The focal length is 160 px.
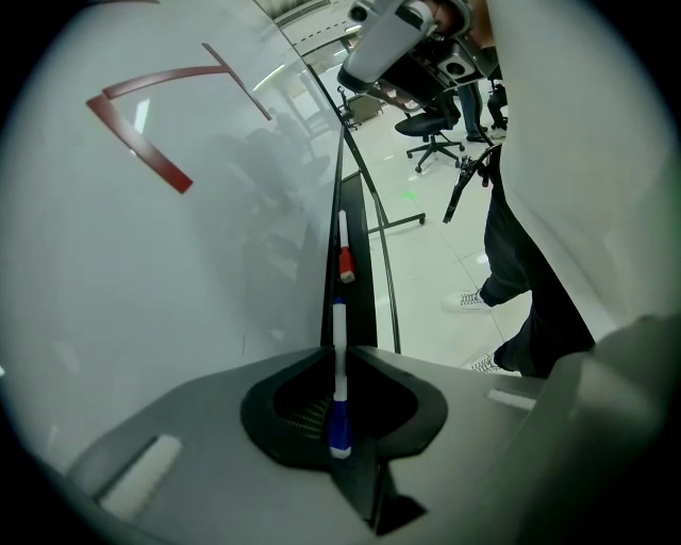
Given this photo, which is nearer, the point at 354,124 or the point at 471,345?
the point at 471,345

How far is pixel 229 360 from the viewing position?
0.062 meters

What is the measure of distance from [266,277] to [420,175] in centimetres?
208.9

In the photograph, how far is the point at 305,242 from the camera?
0.487 feet

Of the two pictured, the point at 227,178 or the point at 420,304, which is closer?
the point at 227,178

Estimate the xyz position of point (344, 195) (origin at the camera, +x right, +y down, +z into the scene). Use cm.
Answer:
(0.3, -12.5, 25.6)

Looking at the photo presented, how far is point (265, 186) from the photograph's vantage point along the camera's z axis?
0.112 metres

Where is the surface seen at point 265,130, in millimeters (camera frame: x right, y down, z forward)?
(-76, -138, 120)

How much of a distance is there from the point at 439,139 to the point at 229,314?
2.655 meters

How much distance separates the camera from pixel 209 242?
6.7cm

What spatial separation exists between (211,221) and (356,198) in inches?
8.10

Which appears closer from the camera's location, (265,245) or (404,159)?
(265,245)

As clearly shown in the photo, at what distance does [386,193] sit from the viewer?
1654 mm

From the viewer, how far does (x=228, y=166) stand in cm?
8.2

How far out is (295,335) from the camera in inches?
4.24

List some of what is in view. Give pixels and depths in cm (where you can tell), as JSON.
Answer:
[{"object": "black tray", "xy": [362, 250], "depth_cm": 17.5}, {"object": "whiteboard marker", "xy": [339, 396]}]

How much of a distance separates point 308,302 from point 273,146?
0.155 m

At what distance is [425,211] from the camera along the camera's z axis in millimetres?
1302
